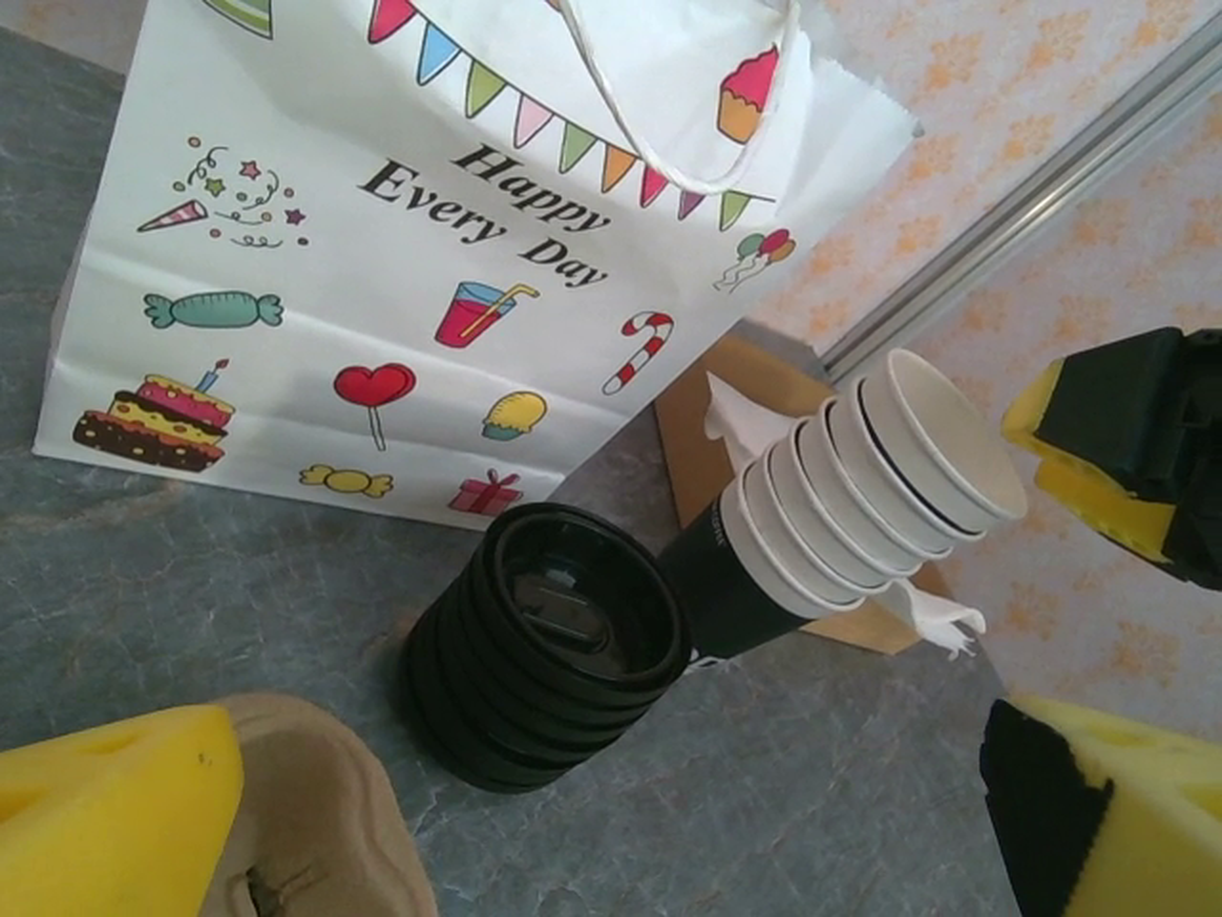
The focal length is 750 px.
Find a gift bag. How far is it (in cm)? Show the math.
Pixel: (405, 247)
Edge pixels: (75, 263), (800, 263)
Size in pixels = 800 - 75 = 725 px
True size ≈ 23.5 cm
Distance from the camera = focal length · true size / size in pixels = 750 · 23.5 / 725 = 24.3 cm
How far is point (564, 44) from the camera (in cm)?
19.7
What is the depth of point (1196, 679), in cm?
60.5
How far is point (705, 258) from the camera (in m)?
0.261
